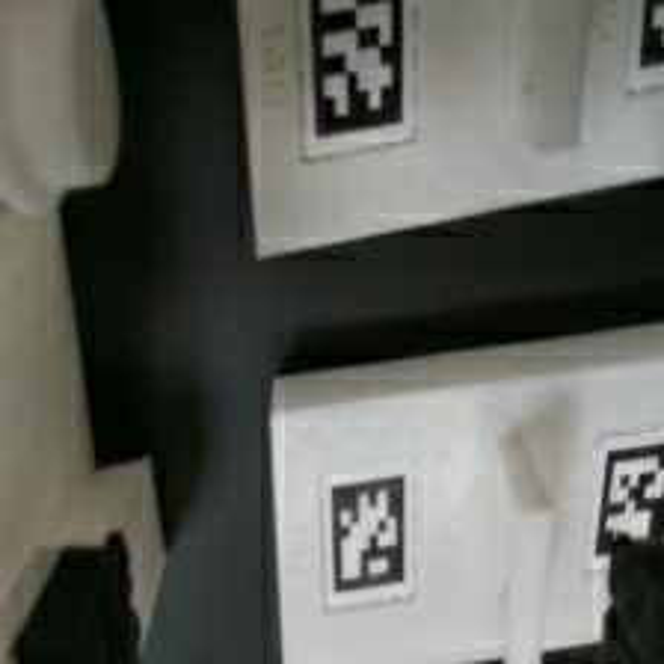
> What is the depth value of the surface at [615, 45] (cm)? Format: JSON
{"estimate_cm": 11}
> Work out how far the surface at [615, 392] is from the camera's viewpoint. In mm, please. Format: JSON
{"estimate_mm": 129}
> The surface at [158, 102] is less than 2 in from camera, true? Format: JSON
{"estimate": false}
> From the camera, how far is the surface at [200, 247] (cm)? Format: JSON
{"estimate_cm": 12}
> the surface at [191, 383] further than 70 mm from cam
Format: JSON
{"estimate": true}
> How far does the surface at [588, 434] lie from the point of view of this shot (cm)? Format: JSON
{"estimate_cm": 13}
